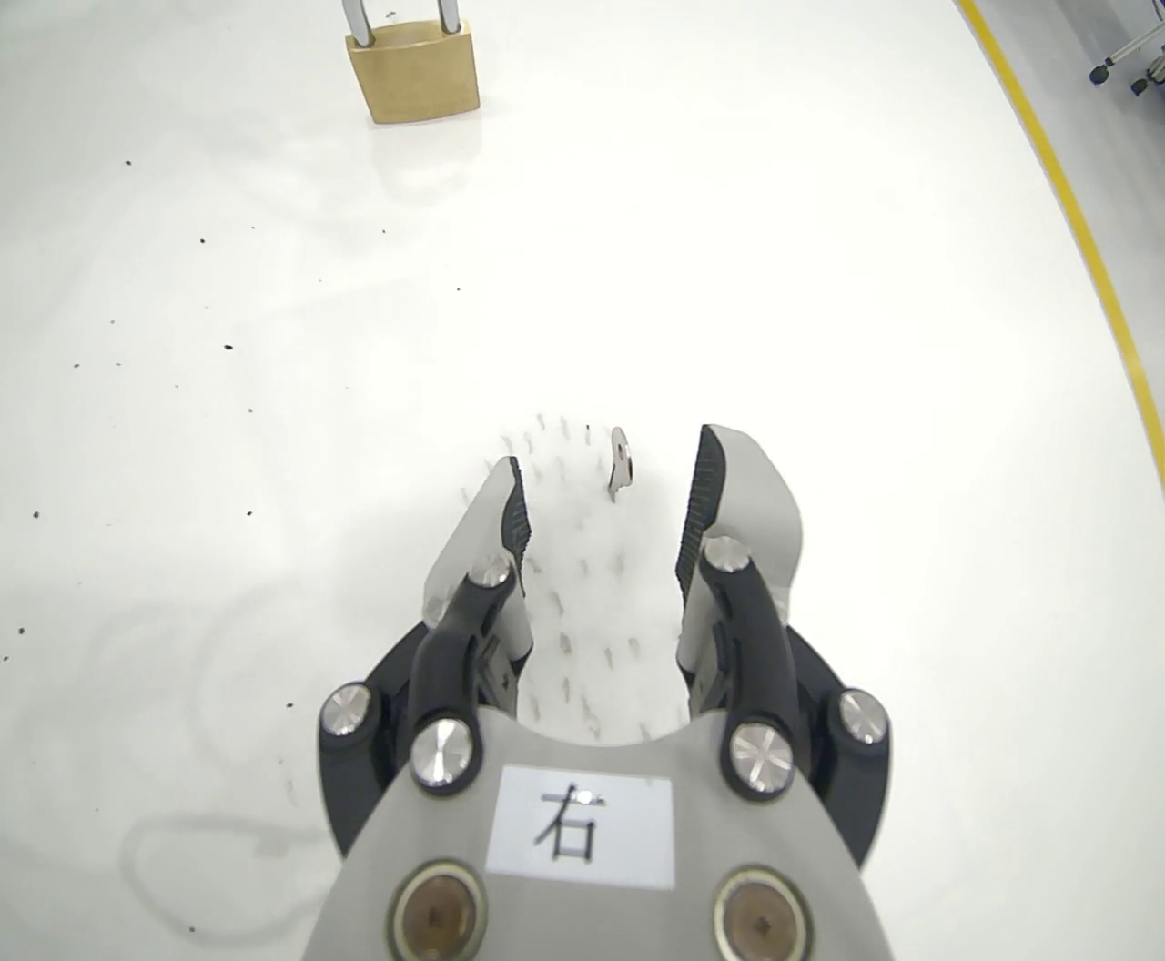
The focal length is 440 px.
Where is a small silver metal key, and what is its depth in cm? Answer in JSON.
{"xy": [621, 461], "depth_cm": 16.0}
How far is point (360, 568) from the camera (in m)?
0.146
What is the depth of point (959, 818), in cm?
16.1
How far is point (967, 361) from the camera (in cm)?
19.2
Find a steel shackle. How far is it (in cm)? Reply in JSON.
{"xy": [359, 22], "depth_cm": 13.4}
